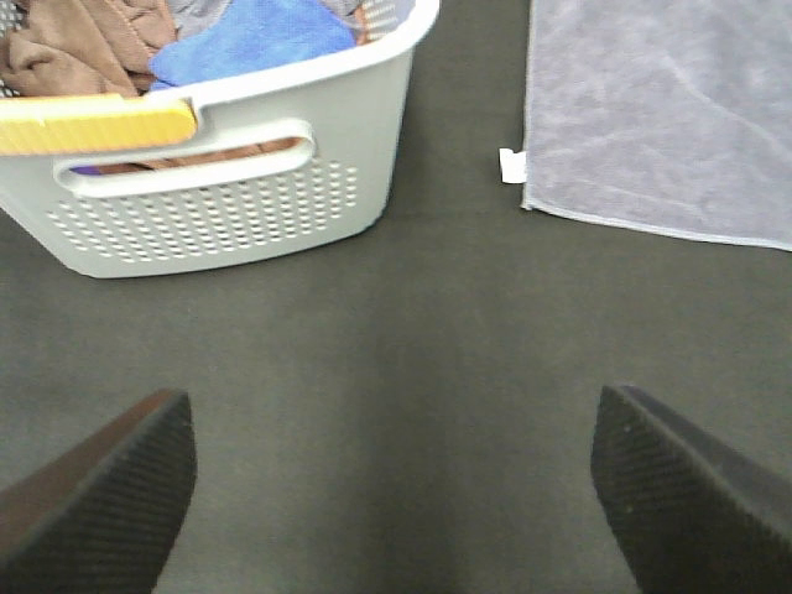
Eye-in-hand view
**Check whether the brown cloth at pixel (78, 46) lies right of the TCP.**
No.

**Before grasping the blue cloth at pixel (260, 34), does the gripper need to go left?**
Yes.

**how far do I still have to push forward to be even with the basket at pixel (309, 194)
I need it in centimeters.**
25.4 cm.

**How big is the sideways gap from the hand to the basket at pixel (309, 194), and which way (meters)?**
0.046 m to the left.

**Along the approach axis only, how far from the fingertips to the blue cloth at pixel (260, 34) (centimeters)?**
36.4 cm.

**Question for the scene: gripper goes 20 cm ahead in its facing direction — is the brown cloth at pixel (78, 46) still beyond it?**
Yes.

